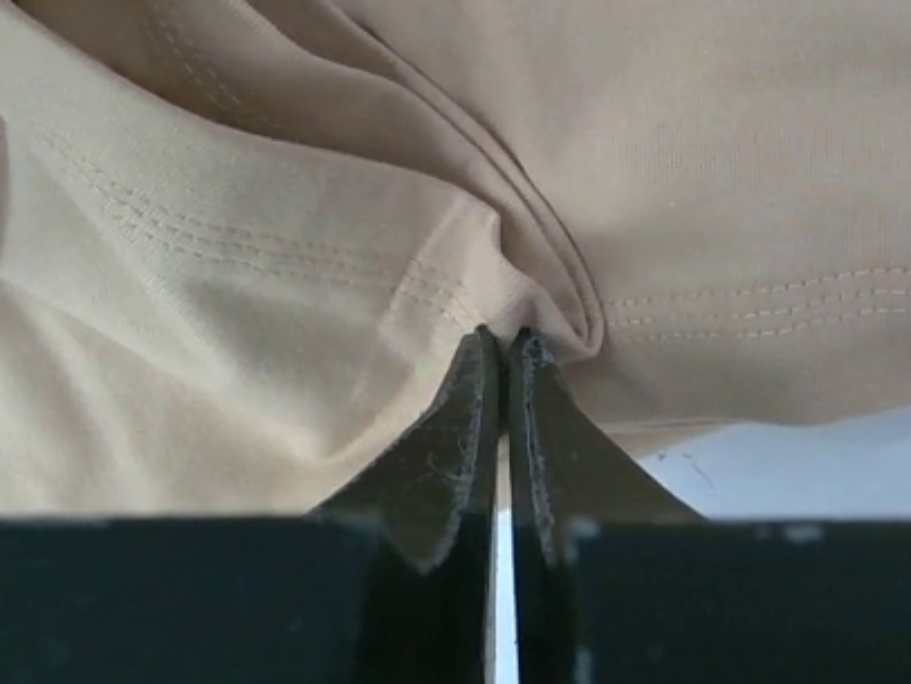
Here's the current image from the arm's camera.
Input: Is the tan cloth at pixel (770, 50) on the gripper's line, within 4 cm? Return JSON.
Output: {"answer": false}
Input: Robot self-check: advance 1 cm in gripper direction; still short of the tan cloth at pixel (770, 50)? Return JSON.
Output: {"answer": true}
